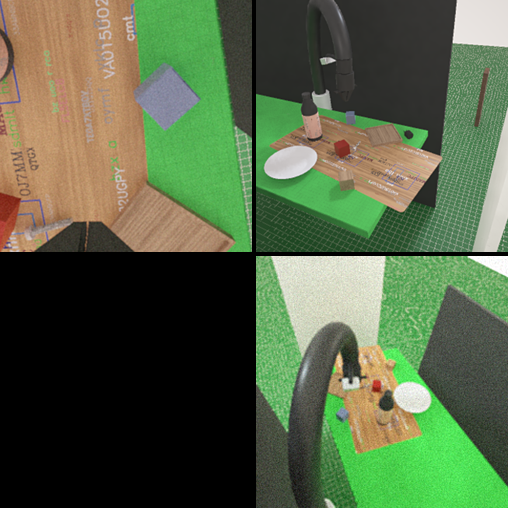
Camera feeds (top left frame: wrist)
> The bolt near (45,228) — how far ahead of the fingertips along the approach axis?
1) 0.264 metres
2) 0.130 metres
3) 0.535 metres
2
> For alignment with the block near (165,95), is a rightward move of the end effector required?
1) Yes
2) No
1
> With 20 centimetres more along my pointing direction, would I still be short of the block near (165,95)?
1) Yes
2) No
2
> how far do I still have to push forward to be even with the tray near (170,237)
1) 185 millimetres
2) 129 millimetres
2
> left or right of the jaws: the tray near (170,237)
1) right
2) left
1
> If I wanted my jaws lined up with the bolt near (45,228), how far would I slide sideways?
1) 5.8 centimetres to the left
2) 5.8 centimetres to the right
1
